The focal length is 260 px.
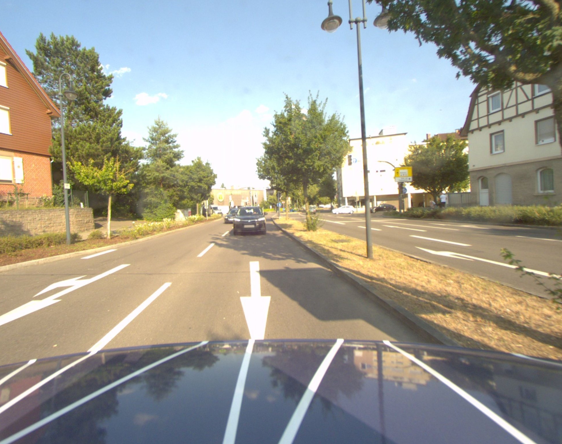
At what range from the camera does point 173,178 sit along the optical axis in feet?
87.4

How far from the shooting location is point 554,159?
1715 cm

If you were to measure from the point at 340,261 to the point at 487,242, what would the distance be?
7723 millimetres

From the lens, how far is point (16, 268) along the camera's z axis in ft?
21.9

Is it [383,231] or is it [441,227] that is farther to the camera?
[441,227]

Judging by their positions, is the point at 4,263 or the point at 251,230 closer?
the point at 4,263

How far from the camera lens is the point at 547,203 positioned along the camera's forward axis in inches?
705

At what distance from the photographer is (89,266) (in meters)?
7.46

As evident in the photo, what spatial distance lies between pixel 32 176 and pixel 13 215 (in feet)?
16.6

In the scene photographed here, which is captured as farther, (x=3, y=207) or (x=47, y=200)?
(x=47, y=200)

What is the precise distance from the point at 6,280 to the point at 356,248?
10169 mm

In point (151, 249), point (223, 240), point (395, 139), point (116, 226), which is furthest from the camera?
point (395, 139)

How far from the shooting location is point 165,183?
83.8 ft

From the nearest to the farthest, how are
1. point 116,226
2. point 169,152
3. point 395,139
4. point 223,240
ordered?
point 223,240, point 116,226, point 169,152, point 395,139

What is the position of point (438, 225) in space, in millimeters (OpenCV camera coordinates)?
(10675, 174, 19600)

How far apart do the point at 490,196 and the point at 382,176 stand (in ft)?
108

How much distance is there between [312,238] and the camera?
12170mm

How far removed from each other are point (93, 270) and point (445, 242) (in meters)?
12.9

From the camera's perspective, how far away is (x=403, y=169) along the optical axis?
1149 inches

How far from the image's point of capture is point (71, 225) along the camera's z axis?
613 inches

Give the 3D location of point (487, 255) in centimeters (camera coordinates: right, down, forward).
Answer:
(614, 99, 882)

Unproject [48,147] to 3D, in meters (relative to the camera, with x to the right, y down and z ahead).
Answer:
(-16.70, -5.31, 16.62)

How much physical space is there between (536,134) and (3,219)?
31080mm
